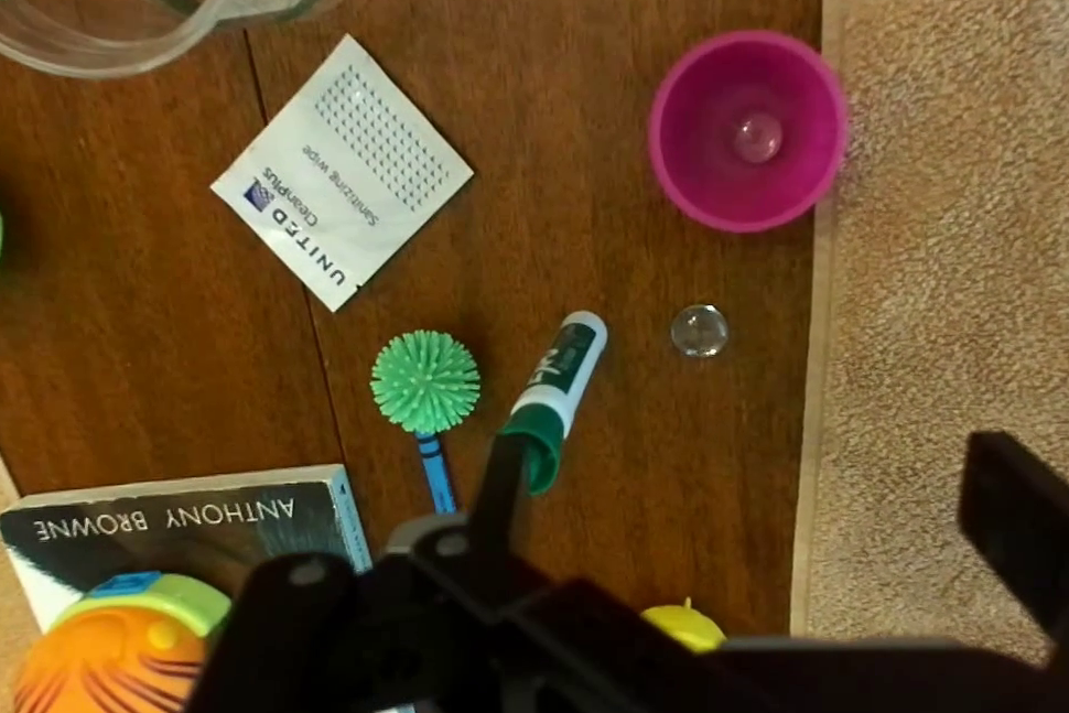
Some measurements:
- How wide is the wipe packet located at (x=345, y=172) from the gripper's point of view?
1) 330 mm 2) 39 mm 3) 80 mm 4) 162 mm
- 3) 80 mm
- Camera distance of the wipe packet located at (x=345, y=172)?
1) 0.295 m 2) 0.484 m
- 1) 0.295 m
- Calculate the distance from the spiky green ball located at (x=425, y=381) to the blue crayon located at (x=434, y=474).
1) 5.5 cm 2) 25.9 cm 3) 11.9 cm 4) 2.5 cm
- 1) 5.5 cm
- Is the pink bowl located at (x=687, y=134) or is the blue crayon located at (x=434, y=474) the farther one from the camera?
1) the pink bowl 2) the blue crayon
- 2) the blue crayon
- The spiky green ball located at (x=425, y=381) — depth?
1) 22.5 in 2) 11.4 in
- 2) 11.4 in
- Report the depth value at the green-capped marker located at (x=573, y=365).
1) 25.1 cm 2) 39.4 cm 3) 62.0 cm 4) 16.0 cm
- 1) 25.1 cm
